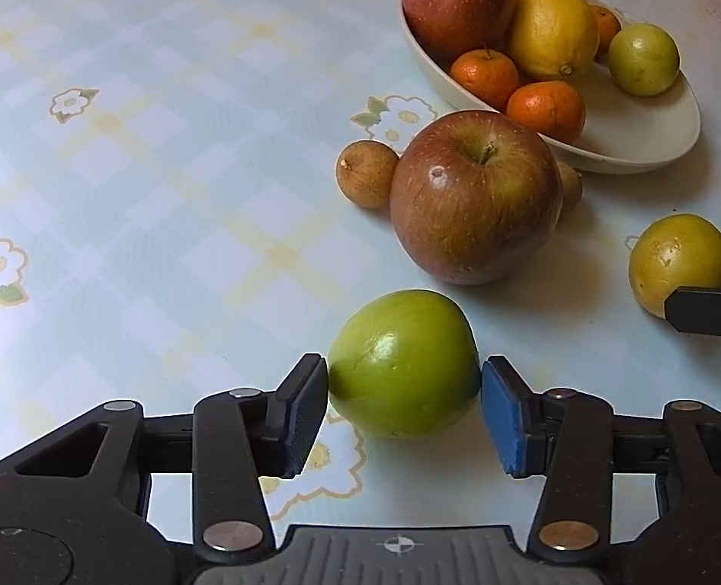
[request] How far does the camera sit from the large red-brown apple located at (x=477, y=199)?
[reply] around 18.1 cm
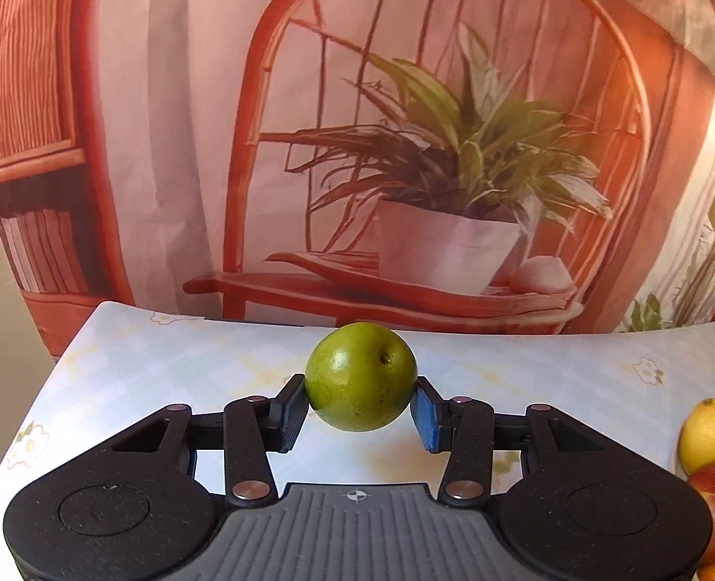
[request] How far does the camera sit from point (x=488, y=458)?
[reply] around 6.9 cm
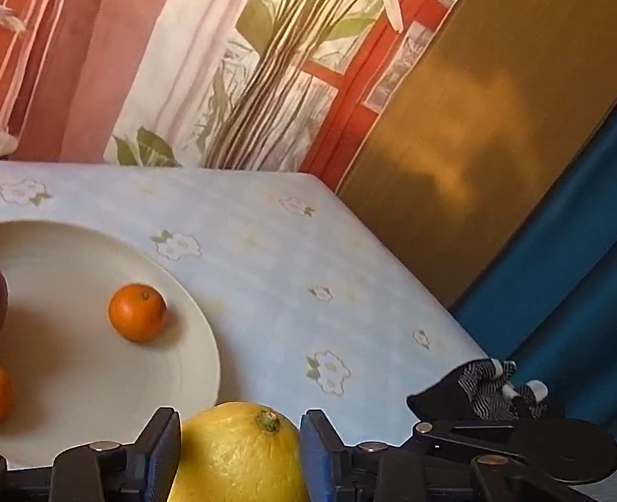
[request] How far does the camera sit from the large yellow citrus located at (x=235, y=491)?
[reply] around 13.7 cm
